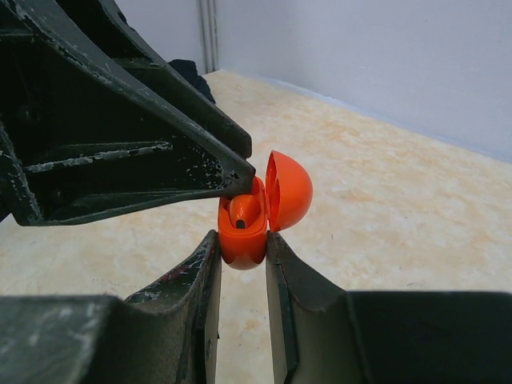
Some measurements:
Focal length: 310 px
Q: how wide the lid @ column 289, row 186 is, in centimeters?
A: about 2.0 cm
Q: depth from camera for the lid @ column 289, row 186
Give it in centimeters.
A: about 12.2 cm
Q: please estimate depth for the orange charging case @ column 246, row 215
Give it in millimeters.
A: about 124 mm
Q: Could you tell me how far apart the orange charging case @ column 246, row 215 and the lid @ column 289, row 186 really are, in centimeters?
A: about 2.1 cm
